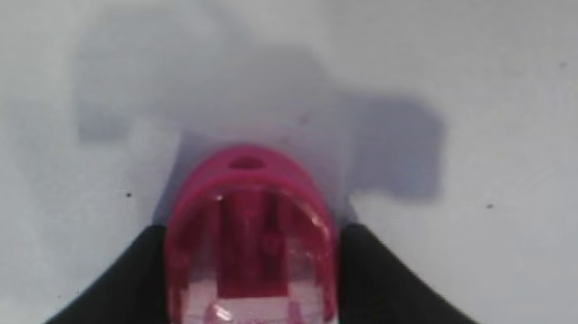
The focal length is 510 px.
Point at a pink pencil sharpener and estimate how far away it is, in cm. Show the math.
Pixel: (251, 242)
Opposite edges: (165, 241), (336, 241)
Apparent size = 336 − 165 = 171 px
Physical size ≈ 3.5 cm
Depth = focal length × physical size ÷ apparent size = 510 × 3.5 ÷ 171 = 10.4 cm
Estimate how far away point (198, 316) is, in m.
0.109
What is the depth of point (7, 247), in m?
0.123
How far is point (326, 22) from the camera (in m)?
0.107
